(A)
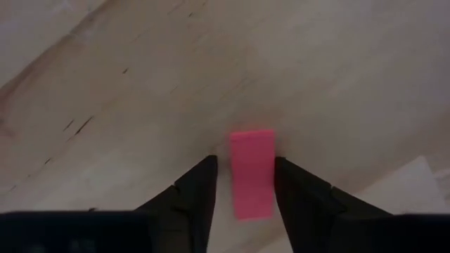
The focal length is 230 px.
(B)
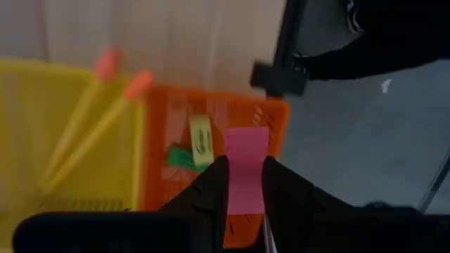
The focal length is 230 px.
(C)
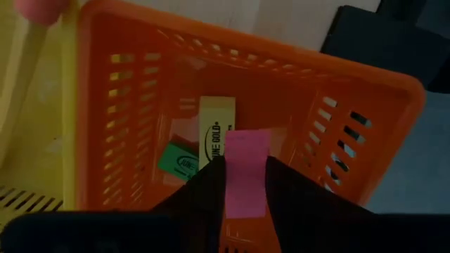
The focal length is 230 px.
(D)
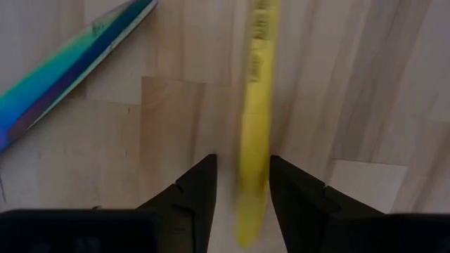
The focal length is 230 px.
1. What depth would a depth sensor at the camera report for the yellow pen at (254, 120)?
0.097 m
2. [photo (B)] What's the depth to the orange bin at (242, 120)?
0.247 m
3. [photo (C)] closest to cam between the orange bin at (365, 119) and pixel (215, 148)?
the orange bin at (365, 119)
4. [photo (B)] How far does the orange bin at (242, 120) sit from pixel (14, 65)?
0.204 m
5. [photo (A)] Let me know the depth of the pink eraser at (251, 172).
0.098 m
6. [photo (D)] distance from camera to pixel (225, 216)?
0.118 m
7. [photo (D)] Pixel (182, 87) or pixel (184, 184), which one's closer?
pixel (184, 184)
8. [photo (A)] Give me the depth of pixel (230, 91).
0.088 m
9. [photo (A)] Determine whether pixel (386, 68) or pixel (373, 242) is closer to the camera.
pixel (373, 242)
